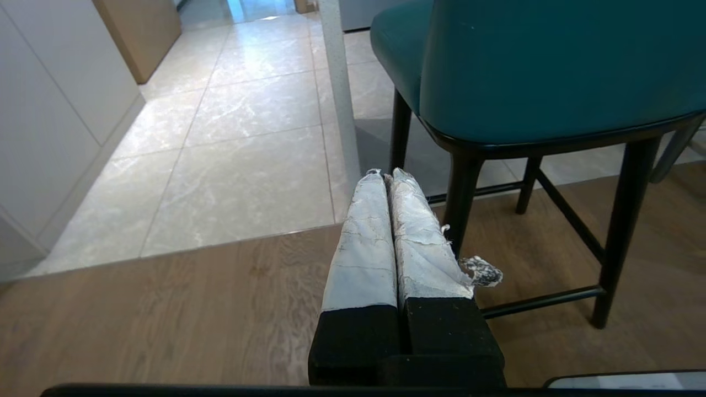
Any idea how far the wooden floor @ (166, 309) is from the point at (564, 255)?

107.1 centimeters

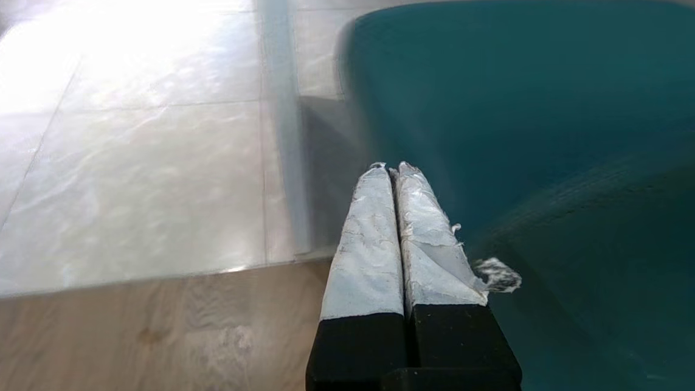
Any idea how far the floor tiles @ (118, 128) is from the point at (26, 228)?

36.8 centimeters

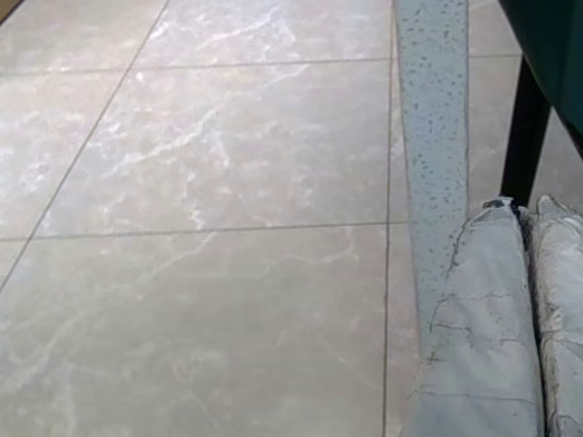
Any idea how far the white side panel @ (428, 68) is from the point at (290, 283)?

77.2 centimeters

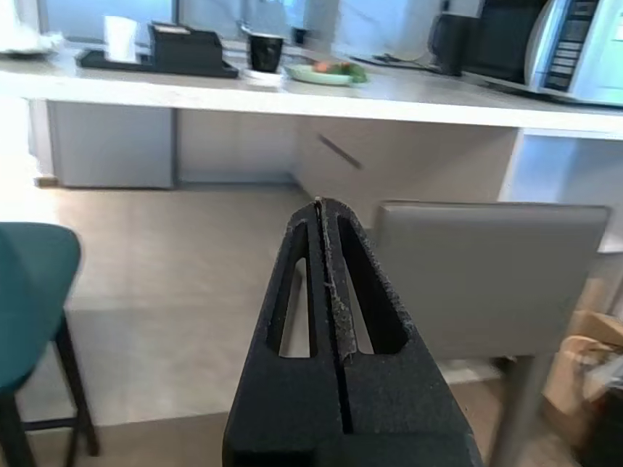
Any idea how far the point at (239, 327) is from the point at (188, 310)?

20.3 centimeters

